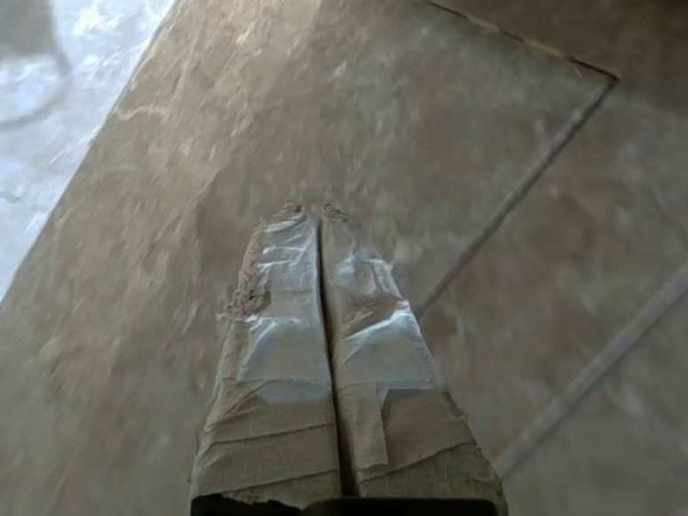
- camera range to the brown floor tile near (x=227, y=161): 18 inches
- distance from camera to the spot at (x=633, y=392): 10 inches
- depth at the spot at (x=208, y=306): 17 inches
- the spot at (x=112, y=245) vs the spot at (x=534, y=503) farther: the spot at (x=112, y=245)
